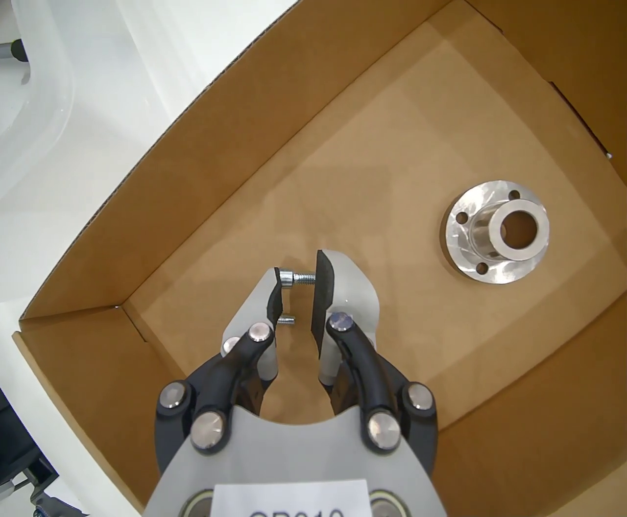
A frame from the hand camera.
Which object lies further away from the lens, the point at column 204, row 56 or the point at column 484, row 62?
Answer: the point at column 204, row 56
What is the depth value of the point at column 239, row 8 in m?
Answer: 0.144 meters
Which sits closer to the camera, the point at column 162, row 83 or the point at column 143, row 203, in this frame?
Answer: the point at column 143, row 203
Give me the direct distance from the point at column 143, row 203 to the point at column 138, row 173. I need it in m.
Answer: 0.019 meters
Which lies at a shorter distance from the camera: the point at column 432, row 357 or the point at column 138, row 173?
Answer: the point at column 138, row 173
